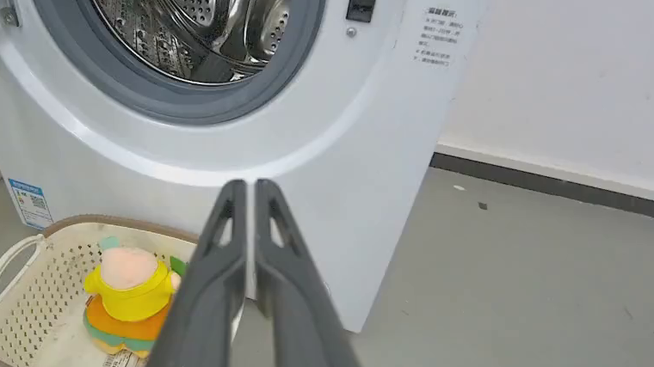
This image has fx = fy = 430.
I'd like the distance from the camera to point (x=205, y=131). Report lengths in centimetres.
49 centimeters

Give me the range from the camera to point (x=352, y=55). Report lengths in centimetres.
41 centimeters

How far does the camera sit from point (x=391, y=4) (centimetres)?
37 centimeters

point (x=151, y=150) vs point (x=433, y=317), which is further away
point (x=433, y=317)

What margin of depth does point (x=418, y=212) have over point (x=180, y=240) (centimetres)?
35 centimeters

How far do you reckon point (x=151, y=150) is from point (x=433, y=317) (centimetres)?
51 centimeters

